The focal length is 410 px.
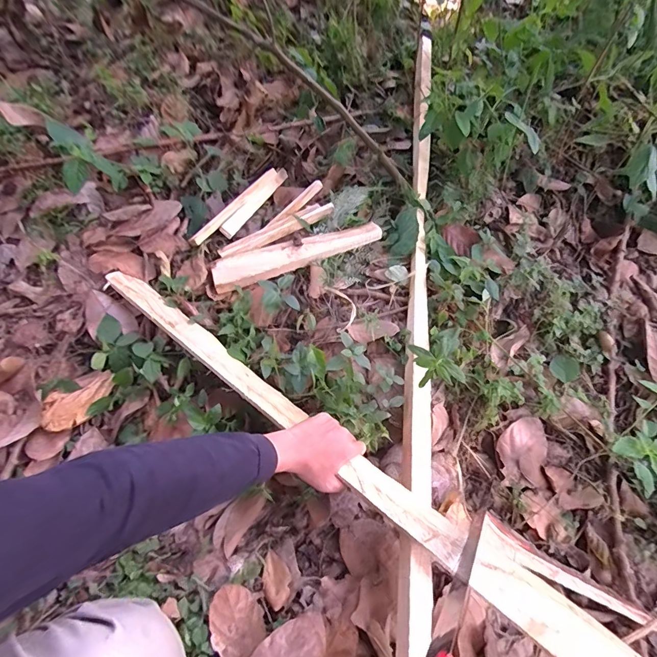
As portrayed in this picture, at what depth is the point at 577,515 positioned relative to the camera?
0.661m

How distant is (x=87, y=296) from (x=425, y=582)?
74.4cm

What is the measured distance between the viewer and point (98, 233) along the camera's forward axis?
82.4 centimetres

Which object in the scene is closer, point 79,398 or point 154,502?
point 154,502

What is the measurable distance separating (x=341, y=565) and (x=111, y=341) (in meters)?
0.534

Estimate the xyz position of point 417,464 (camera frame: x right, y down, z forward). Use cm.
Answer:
(13.5, 20.8, 61.8)

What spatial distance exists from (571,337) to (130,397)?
2.653 feet

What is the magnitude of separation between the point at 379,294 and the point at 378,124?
1.704 feet

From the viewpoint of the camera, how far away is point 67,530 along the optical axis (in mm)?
282

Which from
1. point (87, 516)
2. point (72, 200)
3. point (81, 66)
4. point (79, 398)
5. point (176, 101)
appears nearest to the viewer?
point (87, 516)

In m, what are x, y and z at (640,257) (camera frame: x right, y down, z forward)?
(0.717, -0.164, 0.934)

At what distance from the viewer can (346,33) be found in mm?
1114

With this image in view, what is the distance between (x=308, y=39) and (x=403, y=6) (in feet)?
1.211

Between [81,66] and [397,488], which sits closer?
[397,488]

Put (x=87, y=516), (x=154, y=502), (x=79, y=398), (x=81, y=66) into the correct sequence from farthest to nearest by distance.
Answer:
(x=81, y=66) > (x=79, y=398) > (x=154, y=502) > (x=87, y=516)

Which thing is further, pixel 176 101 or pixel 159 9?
pixel 159 9

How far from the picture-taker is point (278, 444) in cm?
52.6

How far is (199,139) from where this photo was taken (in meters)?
0.931

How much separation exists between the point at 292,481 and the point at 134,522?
1.020 ft

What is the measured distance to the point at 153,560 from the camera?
58.8cm

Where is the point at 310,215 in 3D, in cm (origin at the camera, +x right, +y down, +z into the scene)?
(-3.8, -23.8, 85.6)

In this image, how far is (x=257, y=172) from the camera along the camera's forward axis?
100.2 cm

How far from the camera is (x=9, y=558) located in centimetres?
24.3
